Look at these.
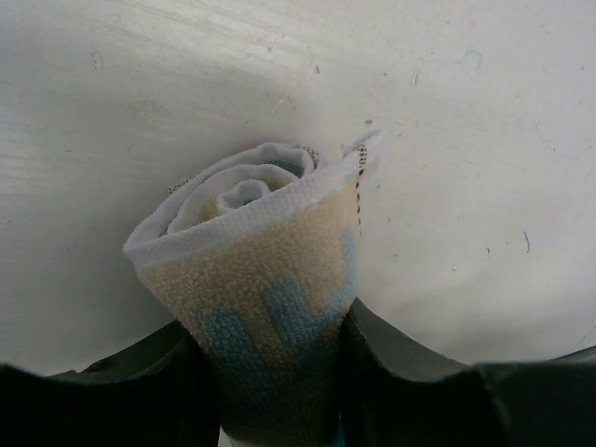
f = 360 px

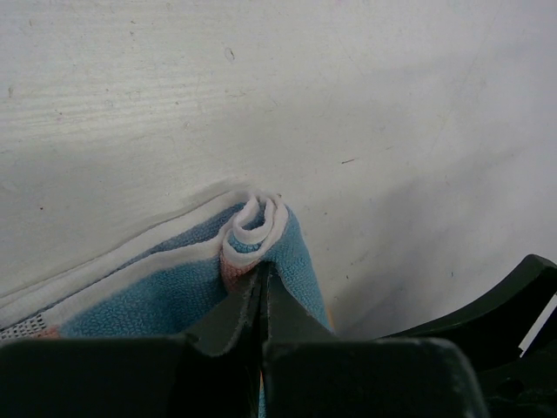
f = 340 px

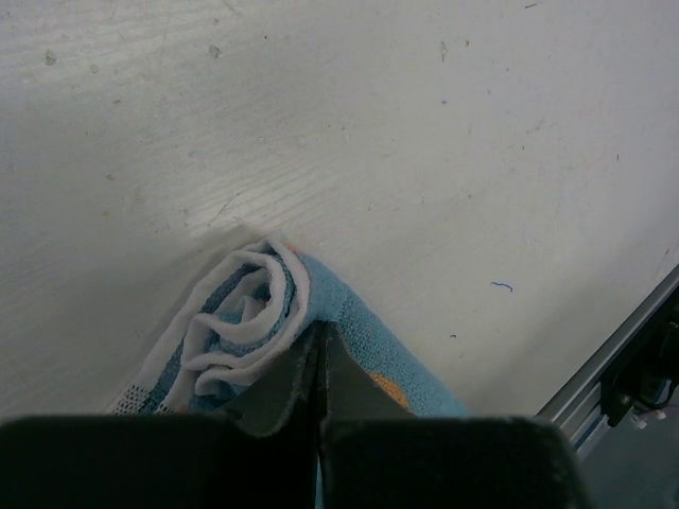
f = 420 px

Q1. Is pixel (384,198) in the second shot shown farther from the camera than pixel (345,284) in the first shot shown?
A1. yes

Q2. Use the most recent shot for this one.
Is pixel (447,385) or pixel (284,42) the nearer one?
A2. pixel (284,42)

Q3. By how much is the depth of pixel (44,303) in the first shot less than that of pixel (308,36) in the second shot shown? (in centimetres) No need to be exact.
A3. 4 cm

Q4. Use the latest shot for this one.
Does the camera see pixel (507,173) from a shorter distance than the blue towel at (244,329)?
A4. no

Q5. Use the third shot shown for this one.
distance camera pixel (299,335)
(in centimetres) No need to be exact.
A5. 13 cm

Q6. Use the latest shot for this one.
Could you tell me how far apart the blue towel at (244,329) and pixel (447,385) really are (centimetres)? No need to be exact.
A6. 15 cm

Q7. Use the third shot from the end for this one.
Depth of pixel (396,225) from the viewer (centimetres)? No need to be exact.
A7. 19 cm

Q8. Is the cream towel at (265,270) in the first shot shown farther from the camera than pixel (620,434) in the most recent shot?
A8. no

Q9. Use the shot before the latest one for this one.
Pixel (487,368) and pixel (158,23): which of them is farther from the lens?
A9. pixel (487,368)

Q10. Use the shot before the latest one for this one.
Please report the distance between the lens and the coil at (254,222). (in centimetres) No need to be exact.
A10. 14 cm

